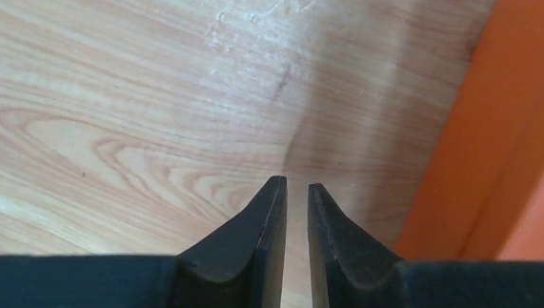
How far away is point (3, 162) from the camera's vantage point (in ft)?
0.599

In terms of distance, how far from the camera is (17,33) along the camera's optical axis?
0.508 feet

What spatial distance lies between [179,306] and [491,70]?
4.23 inches

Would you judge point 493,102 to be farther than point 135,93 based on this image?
No

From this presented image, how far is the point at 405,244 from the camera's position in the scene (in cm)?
14.9

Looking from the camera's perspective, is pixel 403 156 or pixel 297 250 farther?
pixel 297 250

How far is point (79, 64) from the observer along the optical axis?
0.155 m

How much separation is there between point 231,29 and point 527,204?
103 mm

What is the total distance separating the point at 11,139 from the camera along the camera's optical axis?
0.176 m

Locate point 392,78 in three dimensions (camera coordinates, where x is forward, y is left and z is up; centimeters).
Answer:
(13.6, -4.1, 2.6)

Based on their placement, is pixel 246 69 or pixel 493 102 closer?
pixel 493 102

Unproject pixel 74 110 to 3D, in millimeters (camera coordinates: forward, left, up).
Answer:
(164, 77, 17)

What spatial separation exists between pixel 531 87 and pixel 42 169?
18.2cm

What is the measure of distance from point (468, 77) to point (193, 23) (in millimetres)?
93

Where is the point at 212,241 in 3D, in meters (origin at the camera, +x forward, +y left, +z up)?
(0.090, 0.013, -0.019)

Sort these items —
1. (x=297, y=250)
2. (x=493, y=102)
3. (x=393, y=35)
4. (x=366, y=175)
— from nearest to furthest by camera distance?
(x=493, y=102), (x=393, y=35), (x=366, y=175), (x=297, y=250)

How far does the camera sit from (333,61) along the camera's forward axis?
5.42 inches

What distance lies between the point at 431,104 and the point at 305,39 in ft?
0.159

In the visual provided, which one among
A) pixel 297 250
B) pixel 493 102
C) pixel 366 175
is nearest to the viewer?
pixel 493 102

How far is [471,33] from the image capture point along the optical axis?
12.6 centimetres

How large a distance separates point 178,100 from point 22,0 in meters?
0.065

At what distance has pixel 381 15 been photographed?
129mm

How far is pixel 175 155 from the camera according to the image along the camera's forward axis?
165mm
